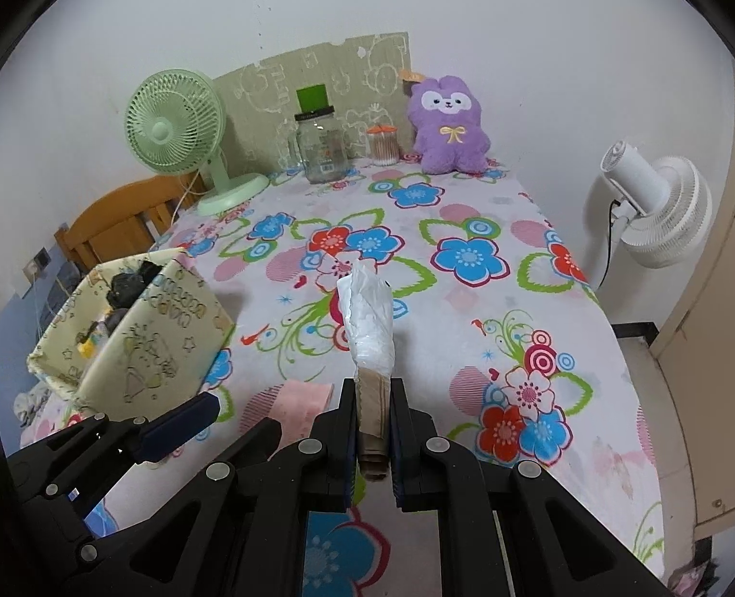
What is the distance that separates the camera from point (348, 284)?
14.3 cm

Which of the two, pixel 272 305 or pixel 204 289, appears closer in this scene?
pixel 204 289

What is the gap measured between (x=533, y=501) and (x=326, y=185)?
1.763ft

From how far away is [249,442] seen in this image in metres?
0.10

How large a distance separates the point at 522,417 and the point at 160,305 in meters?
0.27

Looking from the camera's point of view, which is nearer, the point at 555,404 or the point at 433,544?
the point at 433,544

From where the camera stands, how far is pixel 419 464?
0.07 meters

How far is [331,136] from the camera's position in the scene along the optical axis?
0.47m

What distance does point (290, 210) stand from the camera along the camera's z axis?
0.45m

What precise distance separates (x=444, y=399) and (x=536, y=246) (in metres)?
0.22

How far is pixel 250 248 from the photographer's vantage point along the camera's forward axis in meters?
0.39

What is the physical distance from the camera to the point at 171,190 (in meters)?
0.65

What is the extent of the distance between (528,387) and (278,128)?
682mm

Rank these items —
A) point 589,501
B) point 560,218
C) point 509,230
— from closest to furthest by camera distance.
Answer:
point 589,501, point 509,230, point 560,218

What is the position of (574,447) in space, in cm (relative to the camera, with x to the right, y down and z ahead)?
(13.5, 9.5, 14.0)

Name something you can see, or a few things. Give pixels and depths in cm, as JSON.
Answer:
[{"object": "white wrapped packet", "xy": [369, 316], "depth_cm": 12.9}]

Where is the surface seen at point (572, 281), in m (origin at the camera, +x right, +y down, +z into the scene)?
(0.206, -0.020, 0.248)

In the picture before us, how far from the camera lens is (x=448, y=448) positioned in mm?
74
